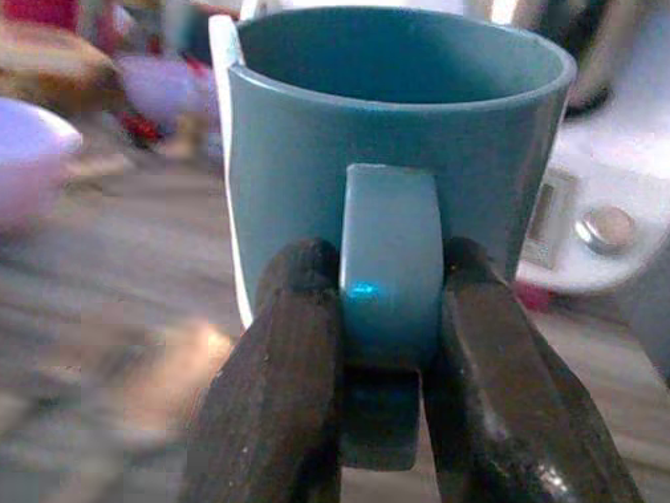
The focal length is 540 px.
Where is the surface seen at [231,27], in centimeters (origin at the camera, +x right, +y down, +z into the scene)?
(-2.3, -5.0, 11.7)

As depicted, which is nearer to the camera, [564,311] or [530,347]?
[530,347]

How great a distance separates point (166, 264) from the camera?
0.37 metres

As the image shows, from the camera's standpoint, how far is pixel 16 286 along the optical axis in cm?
30.5

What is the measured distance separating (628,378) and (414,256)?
1.276ft

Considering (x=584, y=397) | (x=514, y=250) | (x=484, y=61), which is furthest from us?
(x=484, y=61)

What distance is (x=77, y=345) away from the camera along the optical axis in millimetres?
279

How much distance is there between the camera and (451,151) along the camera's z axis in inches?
3.66

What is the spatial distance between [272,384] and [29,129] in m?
0.37

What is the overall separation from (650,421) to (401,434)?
13.38 inches

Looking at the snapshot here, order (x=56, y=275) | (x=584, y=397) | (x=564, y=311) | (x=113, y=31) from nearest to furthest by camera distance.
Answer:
(x=584, y=397), (x=56, y=275), (x=564, y=311), (x=113, y=31)

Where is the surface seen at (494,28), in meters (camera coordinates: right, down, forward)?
(0.044, -0.062, 0.146)

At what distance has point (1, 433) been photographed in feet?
0.73

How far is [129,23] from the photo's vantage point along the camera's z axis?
694mm

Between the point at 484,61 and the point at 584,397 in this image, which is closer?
the point at 584,397

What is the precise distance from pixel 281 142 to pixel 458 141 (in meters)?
0.03

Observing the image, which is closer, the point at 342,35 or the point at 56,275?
the point at 342,35

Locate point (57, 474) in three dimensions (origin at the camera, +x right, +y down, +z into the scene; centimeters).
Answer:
(-10.9, 8.7, 21.3)

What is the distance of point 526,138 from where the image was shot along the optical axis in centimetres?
10.1

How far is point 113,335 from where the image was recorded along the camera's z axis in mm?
294

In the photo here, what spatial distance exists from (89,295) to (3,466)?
0.12 metres

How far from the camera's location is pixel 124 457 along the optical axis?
0.23 meters
